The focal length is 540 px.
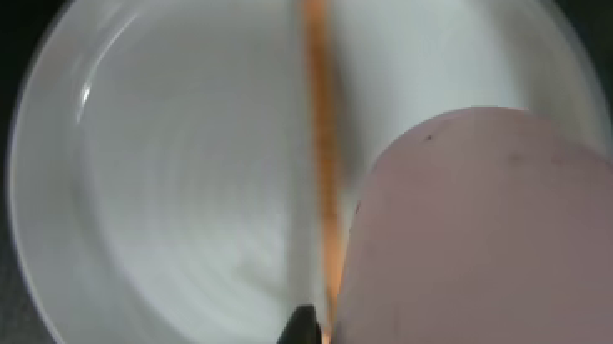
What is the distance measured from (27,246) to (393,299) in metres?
0.151

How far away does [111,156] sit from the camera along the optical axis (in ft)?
0.623

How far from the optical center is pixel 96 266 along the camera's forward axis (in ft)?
0.643

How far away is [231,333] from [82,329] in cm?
5.0

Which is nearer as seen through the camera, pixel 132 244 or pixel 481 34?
pixel 481 34

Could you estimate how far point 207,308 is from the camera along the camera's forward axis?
0.658ft

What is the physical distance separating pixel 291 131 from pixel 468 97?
0.198ft

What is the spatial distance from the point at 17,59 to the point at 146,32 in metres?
0.048

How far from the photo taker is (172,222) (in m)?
0.195

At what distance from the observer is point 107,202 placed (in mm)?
194

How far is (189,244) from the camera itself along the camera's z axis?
19.6cm

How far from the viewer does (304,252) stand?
193 millimetres

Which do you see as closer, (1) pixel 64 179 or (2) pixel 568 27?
(2) pixel 568 27

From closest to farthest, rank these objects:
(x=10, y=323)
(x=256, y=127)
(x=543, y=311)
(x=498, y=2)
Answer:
(x=543, y=311), (x=498, y=2), (x=256, y=127), (x=10, y=323)

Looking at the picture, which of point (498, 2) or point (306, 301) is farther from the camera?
point (306, 301)

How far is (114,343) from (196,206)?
0.055m

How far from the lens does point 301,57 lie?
0.587ft

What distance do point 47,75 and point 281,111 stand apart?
7.4 centimetres

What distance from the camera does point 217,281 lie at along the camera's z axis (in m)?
0.198

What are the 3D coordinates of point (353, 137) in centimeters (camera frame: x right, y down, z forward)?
(1.6, -1.2, 18.3)

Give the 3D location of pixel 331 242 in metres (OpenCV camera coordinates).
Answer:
(0.009, 0.025, 0.191)

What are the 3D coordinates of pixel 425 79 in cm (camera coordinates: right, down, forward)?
(4.0, -3.1, 17.7)

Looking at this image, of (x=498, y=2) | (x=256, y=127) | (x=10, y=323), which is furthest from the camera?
(x=10, y=323)
